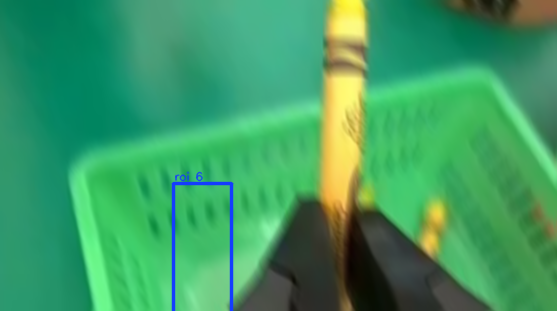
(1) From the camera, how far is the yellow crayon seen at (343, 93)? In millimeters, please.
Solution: 99 millimetres.
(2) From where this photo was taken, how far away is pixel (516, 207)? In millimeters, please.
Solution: 194 millimetres.
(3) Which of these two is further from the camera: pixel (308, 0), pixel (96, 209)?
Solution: Pixel (308, 0).
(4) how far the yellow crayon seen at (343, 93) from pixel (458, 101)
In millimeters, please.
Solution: 121 millimetres.
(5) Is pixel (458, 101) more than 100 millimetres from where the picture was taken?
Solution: Yes.
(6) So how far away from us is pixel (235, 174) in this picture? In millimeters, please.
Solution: 186 millimetres.
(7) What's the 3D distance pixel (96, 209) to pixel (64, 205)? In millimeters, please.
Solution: 66 millimetres.
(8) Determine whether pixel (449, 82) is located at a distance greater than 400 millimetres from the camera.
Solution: No.
